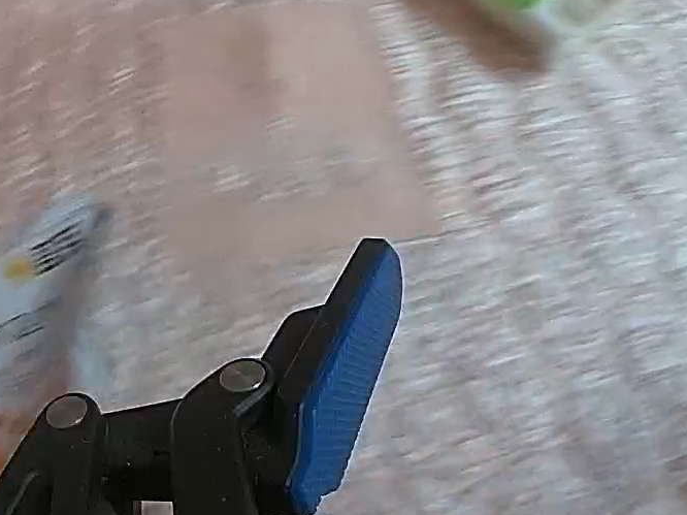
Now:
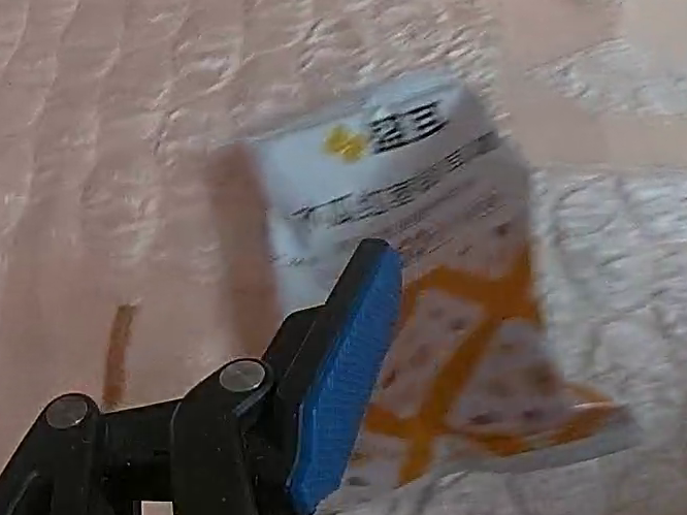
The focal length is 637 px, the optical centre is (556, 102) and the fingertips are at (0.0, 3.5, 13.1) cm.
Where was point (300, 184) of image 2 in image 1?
out of view
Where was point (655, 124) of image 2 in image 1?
[304, 206]
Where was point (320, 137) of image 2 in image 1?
[0, 266]
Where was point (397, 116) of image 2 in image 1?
[49, 240]
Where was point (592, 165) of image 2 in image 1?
[232, 260]
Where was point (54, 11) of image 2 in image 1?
out of view
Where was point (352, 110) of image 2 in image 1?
[26, 238]
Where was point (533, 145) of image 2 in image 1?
[181, 247]
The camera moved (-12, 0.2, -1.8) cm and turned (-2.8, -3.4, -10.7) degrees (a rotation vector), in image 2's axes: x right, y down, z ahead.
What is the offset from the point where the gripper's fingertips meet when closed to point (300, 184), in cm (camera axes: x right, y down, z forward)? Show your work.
Same point in image 1: out of view, so can't triangulate
Depth by eye ≈ 17.9 cm
Right of the camera ≈ -7.7 cm
Down from the camera ≈ 2.4 cm
From the fingertips = (right, down, depth) − fingertips = (-7.7, 2.4, 17.9) − (0.0, 3.5, 13.1) = (-7.7, -1.1, 4.8) cm
Would the fingertips close on that exact spot? no
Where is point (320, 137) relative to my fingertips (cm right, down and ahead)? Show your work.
Same point in image 1: (0, 266)
Lens distortion: too large to triangulate
Depth by eye ≈ 18.7 cm
Right of the camera ≈ -7.3 cm
Down from the camera ≈ 1.1 cm
From the fingertips = (right, down, depth) − fingertips = (-7.3, 1.1, 18.7) − (0.0, 3.5, 13.1) = (-7.3, -2.4, 5.6) cm
Would the fingertips close on that exact spot? no
